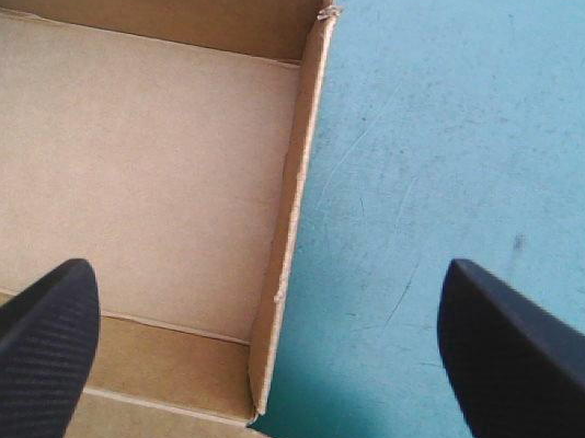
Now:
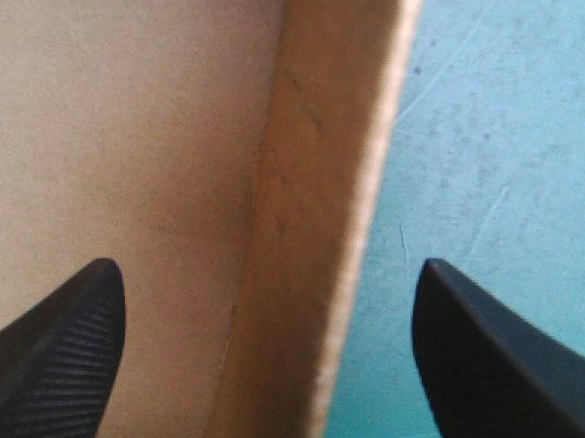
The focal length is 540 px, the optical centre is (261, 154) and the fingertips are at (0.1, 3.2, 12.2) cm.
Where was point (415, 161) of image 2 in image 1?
[366, 164]
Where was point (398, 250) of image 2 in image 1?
[360, 211]
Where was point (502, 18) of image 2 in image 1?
[403, 94]
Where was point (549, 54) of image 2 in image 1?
[428, 111]
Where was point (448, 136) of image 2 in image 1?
[382, 151]
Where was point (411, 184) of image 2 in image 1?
[365, 176]
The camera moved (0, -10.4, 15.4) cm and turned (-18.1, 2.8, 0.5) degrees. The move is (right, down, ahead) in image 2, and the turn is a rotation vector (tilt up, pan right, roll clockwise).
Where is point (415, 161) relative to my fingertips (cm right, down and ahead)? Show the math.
In image 1: (366, 164)
Lens distortion: small
With the camera's turn undone = (366, 164) rotated by (18.1, -2.8, -0.5) degrees = (342, -12)
Parallax in y = -12 - 161 = -173 px
Pixels from centre = -12 - 154 = -166 px
Depth = (focal length × move down - pixels from centre × move ahead) / parallax = (540 × (-10.4) - (-166) × 15.4) / (-173) = (-5616 - (-2556.4)) / (-173) = -3059.6 / (-173) = 17.7 cm
Right of the camera = (x - centre x) × depth / focal length = (415 - 261) × 17.7 / 540 = 5.0 cm
Down from the camera = (y - centre y) × depth / focal length = (161 - 154) × 17.7 / 540 = 0.2 cm
Offset = (right, down, depth) - fingertips = (5.0, 0.2, 17.7) - (0.1, 3.2, 12.2) = (4.9, -3.0, 5.5) cm
Between the fingers? no
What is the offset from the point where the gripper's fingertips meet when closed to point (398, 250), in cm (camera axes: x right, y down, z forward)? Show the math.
In image 1: (360, 211)
Lens distortion: small
With the camera's turn undone = (360, 211) rotated by (18.1, -2.8, -0.5) degrees = (334, 38)
Parallax in y = 38 - 250 = -212 px
Pixels from centre = 38 - 154 = -116 px
Depth = (focal length × move down - pixels from centre × move ahead) / parallax = (540 × (-10.4) - (-116) × 15.4) / (-212) = (-5616 - (-1786.4)) / (-212) = -3829.6 / (-212) = 18.1 cm
Right of the camera = (x - centre x) × depth / focal length = (398 - 261) × 18.1 / 540 = 4.6 cm
Down from the camera = (y - centre y) × depth / focal length = (250 - 154) × 18.1 / 540 = 3.2 cm
Offset = (right, down, depth) - fingertips = (4.6, 3.2, 18.1) - (0.1, 3.2, 12.2) = (4.5, 0.0, 5.9) cm
Between the fingers? no
